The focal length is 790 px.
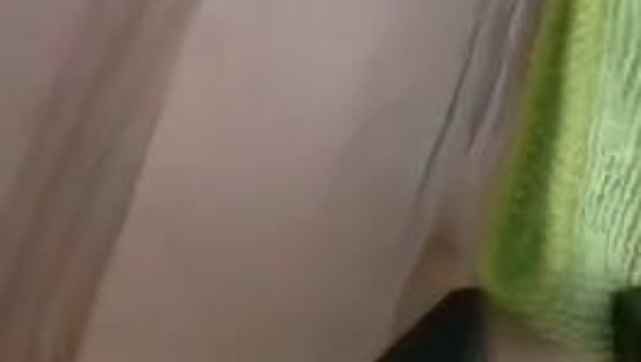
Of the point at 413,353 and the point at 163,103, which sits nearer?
the point at 413,353

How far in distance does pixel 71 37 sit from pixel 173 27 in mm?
12

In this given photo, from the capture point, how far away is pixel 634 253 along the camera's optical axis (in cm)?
10.5

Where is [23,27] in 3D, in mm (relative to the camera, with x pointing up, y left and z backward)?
(19, 36, -106)

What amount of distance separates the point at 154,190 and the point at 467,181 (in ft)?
0.131

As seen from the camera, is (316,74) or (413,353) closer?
(413,353)

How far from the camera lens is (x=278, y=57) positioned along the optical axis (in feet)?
0.346

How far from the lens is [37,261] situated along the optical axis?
103 millimetres

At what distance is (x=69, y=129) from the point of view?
0.343 ft

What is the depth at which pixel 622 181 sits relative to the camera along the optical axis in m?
0.107

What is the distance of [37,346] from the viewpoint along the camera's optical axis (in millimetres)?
102

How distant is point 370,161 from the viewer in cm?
10.4

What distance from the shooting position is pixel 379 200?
10.4 centimetres

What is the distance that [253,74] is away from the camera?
105 millimetres

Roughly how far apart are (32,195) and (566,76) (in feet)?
0.236

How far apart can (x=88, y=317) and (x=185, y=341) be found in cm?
1.2

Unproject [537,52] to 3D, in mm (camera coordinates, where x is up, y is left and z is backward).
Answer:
(19, -31, -110)

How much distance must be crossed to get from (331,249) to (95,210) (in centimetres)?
2.9

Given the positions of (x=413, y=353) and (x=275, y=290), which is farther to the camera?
(x=275, y=290)

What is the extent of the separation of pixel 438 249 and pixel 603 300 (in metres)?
0.024

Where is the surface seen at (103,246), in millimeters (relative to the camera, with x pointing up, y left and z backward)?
(-8, 26, -103)
